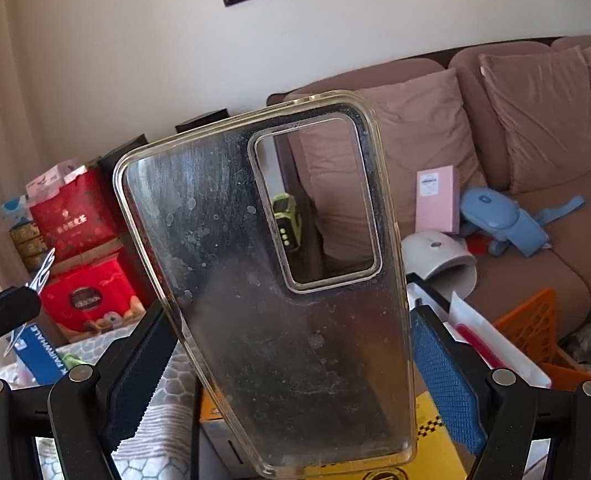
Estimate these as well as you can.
Operator: Say how far pixel (305,340) is from pixel (465,272). In centimetres, please. No need to be exact.
Robot: 69cm
Operator: Tell me the distance from the camera to pixel (465,272). In centimetres, please. No need to be exact.
Robot: 69cm
Operator: Give me the depth of pixel (502,20). In centimetres, please. No need to be exact.
Robot: 105cm
Operator: Hey, which is nearer the camera, pixel (201,465) or pixel (403,228)?
Robot: Pixel (201,465)
Operator: From the camera's point of view, is pixel (541,118) or pixel (485,376) farther away?
Robot: Pixel (541,118)
Operator: Tell me the distance from the viewpoint to pixel (305,340). In centimetres, please. No need to be exact.
Robot: 11cm
